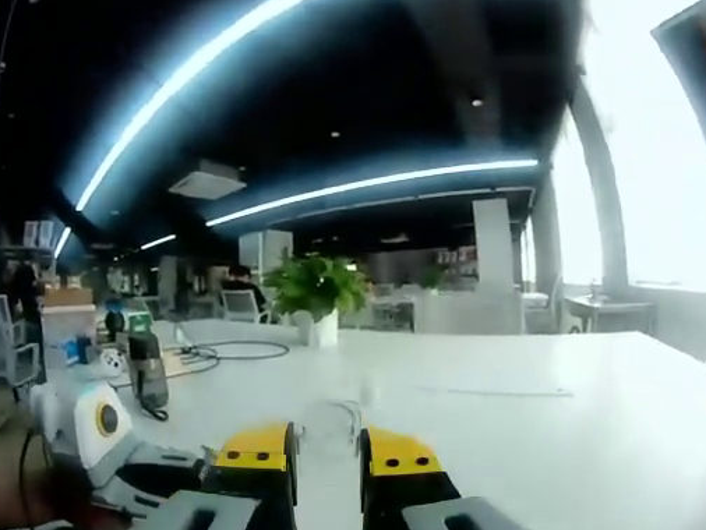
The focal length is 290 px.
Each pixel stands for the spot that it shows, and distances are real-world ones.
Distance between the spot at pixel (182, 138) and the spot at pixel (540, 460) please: 3.8 m.
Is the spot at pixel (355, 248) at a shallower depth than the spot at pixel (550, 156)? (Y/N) N.
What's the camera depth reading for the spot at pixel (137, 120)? 2.1 m.
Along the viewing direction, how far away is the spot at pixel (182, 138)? 2.8 m.
